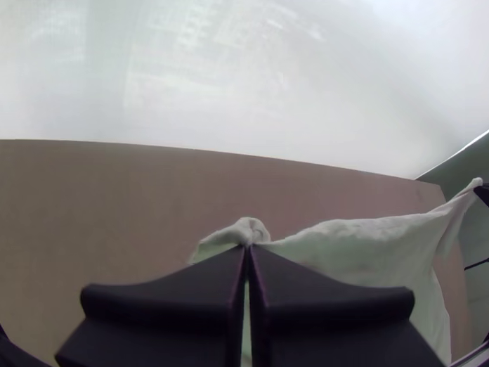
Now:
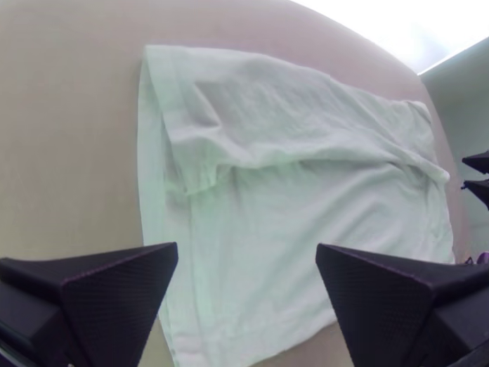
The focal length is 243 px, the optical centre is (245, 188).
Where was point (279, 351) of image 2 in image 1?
out of view
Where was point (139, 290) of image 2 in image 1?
on the gripper
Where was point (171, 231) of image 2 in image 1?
out of view
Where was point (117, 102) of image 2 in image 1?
out of view
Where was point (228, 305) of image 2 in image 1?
out of view
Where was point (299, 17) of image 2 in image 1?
[334, 197]
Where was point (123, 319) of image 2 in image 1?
on the gripper
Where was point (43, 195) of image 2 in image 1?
out of view
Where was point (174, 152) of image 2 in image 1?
out of view
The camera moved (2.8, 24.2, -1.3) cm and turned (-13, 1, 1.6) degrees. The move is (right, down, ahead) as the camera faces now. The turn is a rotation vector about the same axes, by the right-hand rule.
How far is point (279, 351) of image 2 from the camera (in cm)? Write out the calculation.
Same point in image 1: out of view, so can't triangulate
Estimated depth ≈ 18.5 cm
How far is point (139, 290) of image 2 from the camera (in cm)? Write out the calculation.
Same point in image 1: it moves with the camera, so can't triangulate
Estimated depth ≈ 7.3 cm
